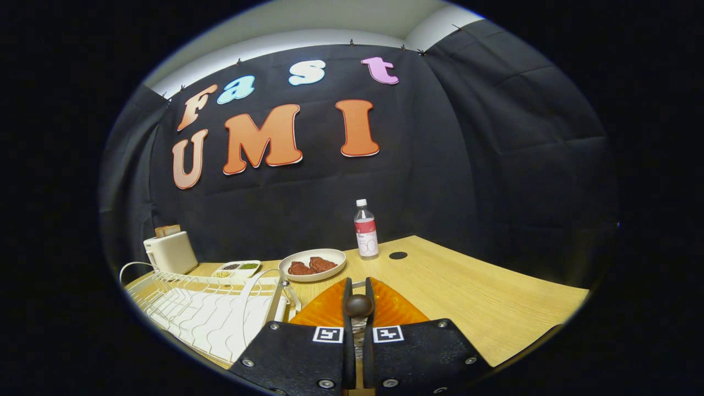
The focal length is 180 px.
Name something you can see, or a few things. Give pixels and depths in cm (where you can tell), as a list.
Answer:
- red label [366, 229]: 47.7 cm
- white wire dish rack [203, 311]
- orange ribbed plate [392, 309]
- divided snack tray [237, 268]: 43.9 cm
- spoon [358, 306]
- white toaster [171, 252]

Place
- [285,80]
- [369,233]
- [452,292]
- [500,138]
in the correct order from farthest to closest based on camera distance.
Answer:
[285,80] → [500,138] → [369,233] → [452,292]

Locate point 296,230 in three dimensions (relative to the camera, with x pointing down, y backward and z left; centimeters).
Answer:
(10.9, -64.5, 22.7)

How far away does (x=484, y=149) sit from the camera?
0.614 m

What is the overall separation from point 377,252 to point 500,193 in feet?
1.986

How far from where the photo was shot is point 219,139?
0.566 m

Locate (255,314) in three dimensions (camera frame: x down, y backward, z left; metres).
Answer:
(0.222, -0.223, 0.181)

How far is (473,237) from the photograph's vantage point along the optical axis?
69.8 cm

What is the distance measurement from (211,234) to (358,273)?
2.165 ft

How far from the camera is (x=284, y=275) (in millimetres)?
268

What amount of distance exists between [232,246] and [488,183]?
3.745 feet

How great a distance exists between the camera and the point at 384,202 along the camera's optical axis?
0.699m

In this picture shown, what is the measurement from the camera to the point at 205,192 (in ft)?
1.875

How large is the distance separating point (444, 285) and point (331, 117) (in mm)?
739

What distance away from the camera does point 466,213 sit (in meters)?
0.697

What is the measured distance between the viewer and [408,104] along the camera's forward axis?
2.280 ft

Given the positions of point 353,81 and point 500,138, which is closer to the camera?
point 500,138

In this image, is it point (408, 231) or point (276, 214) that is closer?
point (276, 214)
